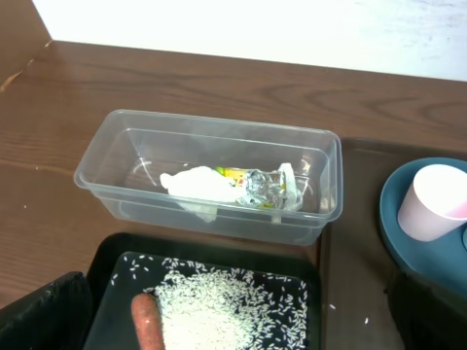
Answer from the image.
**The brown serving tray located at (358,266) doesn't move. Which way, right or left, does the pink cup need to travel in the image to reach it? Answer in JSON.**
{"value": "left"}

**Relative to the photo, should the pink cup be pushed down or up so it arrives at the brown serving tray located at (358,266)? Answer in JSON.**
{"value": "down"}

